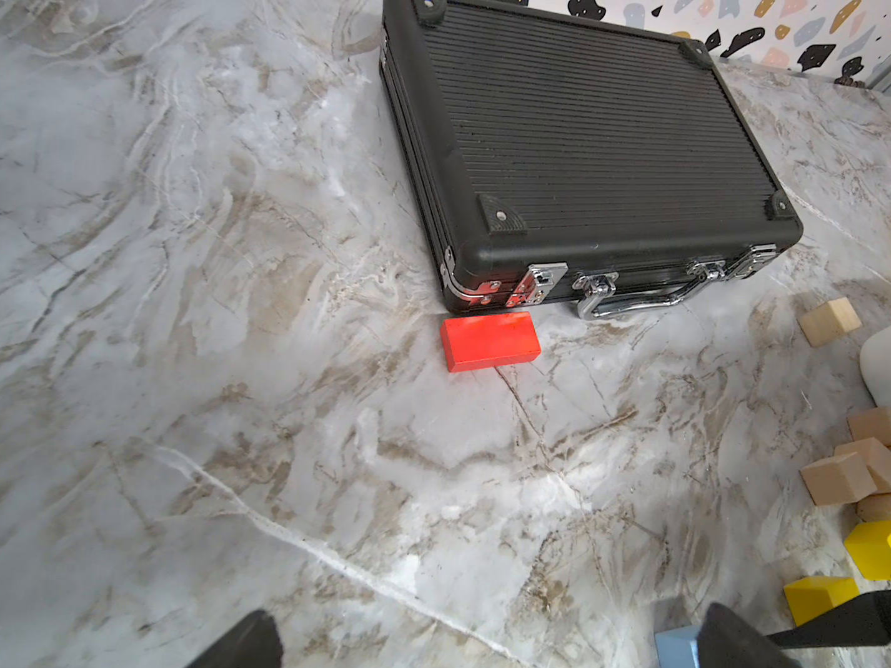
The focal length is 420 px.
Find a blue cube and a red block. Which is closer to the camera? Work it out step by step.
Blue cube: at (676, 642), depth ≈ 23.6 cm
Red block: at (489, 339), depth ≈ 26.7 cm
Depths: 23.6 < 26.7
Closer to the camera: blue cube
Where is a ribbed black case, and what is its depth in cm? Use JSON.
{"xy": [585, 157], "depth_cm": 28.1}
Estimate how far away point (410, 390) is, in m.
0.26
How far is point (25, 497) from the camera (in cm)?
18.4
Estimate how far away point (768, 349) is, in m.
0.37
